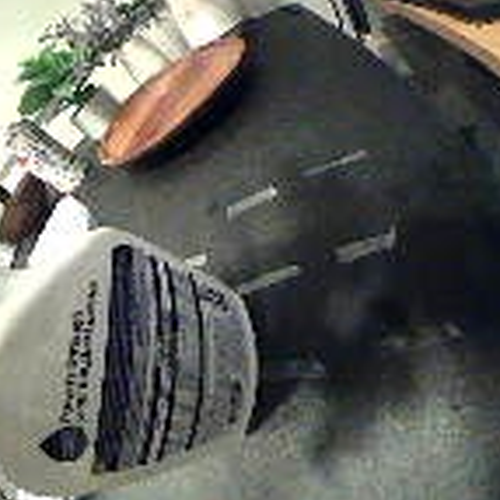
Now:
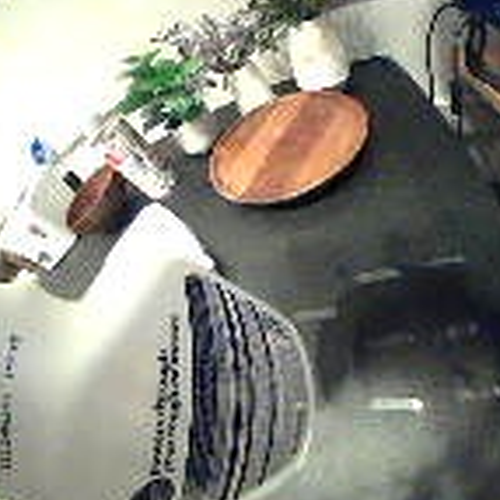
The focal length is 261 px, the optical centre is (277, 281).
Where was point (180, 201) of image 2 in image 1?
[86, 186]
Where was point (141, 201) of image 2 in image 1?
[54, 196]
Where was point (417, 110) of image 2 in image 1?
[315, 32]
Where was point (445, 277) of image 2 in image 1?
[339, 186]
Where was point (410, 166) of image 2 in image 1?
[300, 80]
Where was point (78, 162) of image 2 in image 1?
[15, 179]
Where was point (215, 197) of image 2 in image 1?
[112, 173]
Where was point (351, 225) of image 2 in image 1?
[229, 155]
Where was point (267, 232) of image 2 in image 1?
[149, 190]
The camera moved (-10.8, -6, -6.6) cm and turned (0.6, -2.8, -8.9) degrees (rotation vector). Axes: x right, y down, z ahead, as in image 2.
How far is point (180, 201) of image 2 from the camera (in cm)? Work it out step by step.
Match in image 1: (86, 186)
Lens distortion: too large to triangulate
Estimated depth ≈ 48.0 cm
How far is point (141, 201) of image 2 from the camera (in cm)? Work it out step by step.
Match in image 1: (54, 196)
Lens distortion: too large to triangulate
Estimated depth ≈ 54.2 cm
